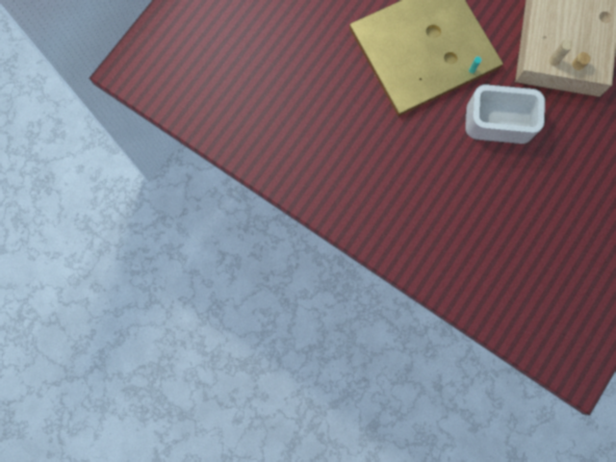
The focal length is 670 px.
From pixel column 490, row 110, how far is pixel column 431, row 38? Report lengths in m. 0.155
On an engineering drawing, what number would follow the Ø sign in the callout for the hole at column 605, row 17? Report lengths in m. 0.021
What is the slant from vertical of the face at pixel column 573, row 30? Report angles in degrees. 90
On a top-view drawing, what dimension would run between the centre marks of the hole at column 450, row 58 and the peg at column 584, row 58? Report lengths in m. 0.194
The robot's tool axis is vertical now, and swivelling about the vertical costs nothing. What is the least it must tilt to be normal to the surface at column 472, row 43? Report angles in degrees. 0
